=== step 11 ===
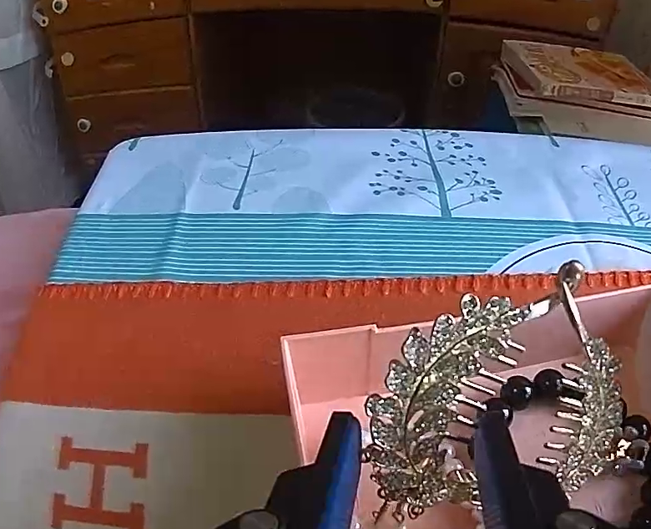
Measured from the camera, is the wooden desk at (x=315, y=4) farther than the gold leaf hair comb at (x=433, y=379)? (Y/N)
Y

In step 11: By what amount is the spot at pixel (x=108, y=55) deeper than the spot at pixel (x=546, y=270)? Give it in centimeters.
69cm

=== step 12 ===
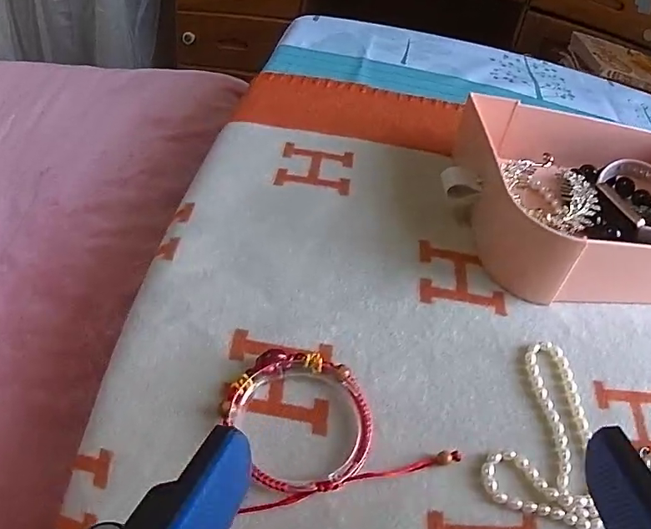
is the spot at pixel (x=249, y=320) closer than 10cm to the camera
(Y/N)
N

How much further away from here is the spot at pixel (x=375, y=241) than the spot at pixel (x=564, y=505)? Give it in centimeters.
10cm

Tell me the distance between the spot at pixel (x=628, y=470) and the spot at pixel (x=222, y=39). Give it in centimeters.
132cm

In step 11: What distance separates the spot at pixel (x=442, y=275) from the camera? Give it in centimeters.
27cm

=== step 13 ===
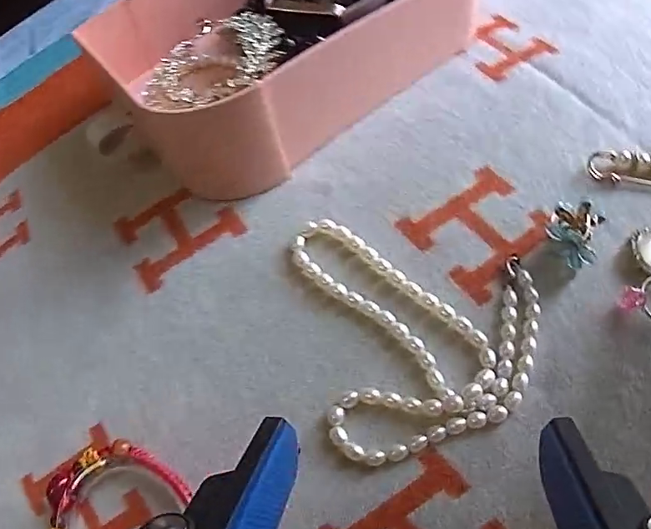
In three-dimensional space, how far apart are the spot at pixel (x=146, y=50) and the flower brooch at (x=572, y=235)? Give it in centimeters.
24cm

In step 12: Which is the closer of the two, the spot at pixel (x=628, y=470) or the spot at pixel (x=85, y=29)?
the spot at pixel (x=628, y=470)

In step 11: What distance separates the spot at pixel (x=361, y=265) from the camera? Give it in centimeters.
28cm

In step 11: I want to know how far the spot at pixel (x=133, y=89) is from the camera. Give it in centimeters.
103cm

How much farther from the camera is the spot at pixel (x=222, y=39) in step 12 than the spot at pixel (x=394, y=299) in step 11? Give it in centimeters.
95cm

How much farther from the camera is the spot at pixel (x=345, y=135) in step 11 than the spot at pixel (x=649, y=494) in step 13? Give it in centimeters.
25cm

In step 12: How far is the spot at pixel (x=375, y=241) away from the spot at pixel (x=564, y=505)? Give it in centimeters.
17cm

